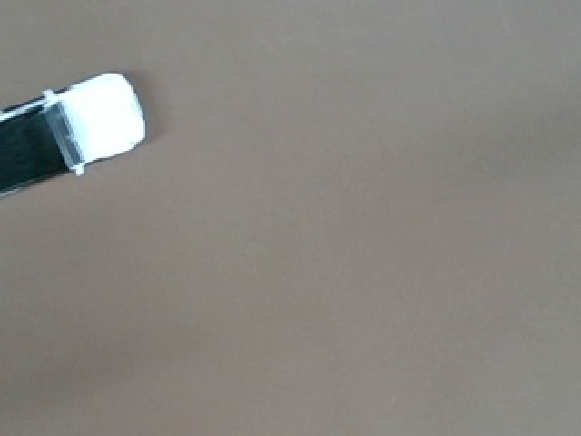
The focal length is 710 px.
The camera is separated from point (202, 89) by 48.5 cm.
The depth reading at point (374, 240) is 53.6 cm.
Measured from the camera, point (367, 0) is 48.9 cm away.
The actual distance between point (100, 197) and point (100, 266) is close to 5.2 cm.
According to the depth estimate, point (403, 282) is 54.9 cm from the camera.
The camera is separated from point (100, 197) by 49.3 cm.
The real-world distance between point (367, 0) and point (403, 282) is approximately 20.6 cm.
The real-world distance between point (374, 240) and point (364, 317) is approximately 6.2 cm.
